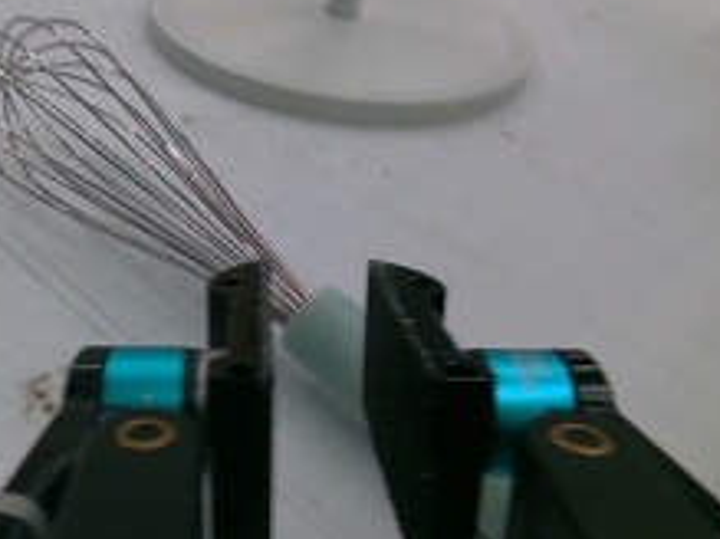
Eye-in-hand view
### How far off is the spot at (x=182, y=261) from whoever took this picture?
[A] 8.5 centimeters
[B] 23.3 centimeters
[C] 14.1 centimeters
B

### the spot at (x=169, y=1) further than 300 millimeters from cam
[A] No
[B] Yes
B

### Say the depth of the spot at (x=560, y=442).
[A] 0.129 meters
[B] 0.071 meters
B

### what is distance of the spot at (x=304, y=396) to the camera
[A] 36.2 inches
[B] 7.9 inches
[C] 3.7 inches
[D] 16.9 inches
B

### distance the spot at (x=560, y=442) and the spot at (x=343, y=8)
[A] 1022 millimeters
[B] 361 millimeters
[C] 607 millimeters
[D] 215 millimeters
B

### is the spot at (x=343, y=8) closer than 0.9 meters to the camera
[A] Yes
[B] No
A

